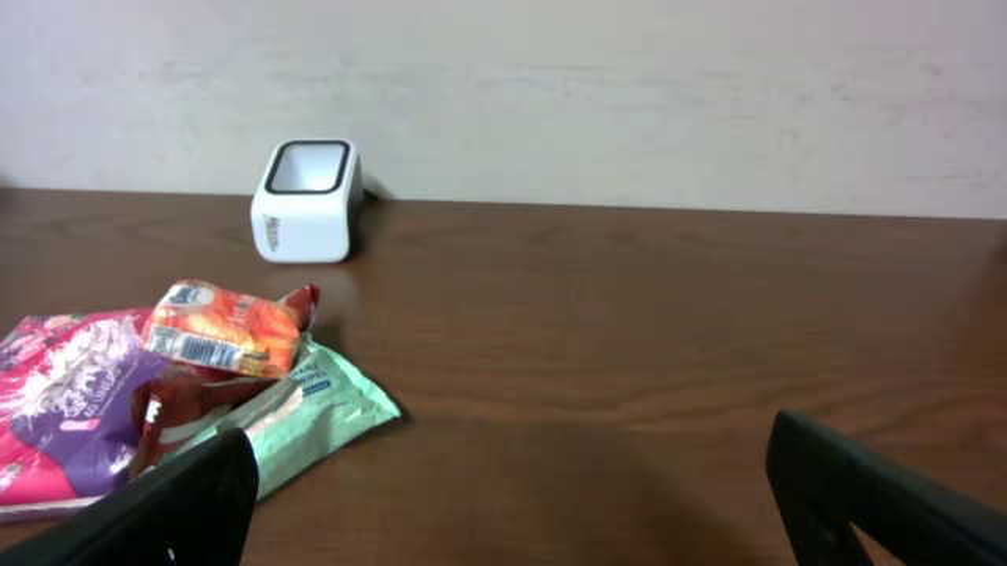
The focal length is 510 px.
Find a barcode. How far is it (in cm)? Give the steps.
Position in the image: (205, 351)
Edge pixels: (181, 346), (233, 357)
Span in the image = sqrt((233 - 181)^2 + (357 - 346)^2) = 53 px
True span ≈ 2.6 cm
Depth = focal length * true span / span in the image = 510 * 2.6 / 53 = 25.0 cm
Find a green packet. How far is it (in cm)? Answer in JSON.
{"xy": [323, 406], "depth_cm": 27.5}
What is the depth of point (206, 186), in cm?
62.0
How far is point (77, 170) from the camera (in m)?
0.619
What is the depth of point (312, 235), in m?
0.461
